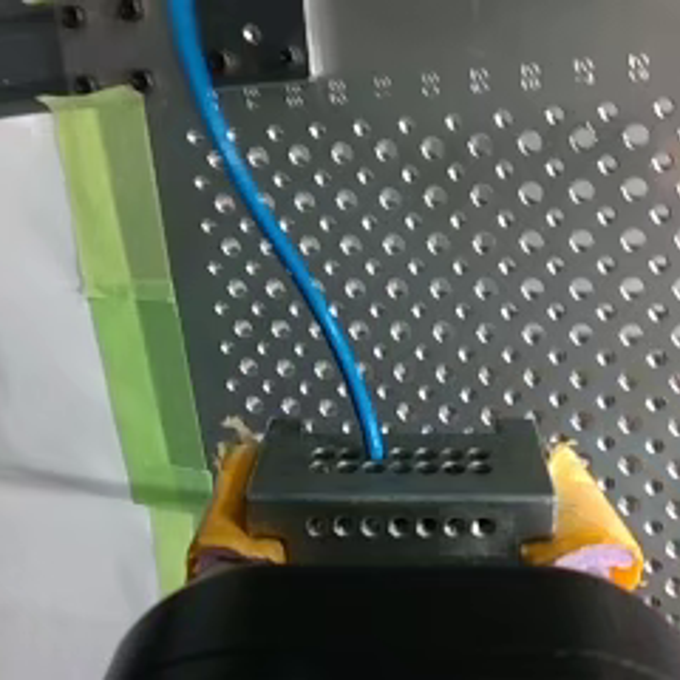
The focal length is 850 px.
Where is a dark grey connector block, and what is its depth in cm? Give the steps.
Position in the image: (400, 480)
Edges: (247, 491), (551, 491)
Size in the image = 551 − 247 = 304 px
Actual size ≈ 4.2 cm
Depth = focal length × actual size ÷ size in the image = 850 × 4.2 ÷ 304 = 11.7 cm
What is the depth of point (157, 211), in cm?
40.2
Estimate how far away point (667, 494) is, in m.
0.37
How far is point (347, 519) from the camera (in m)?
0.12
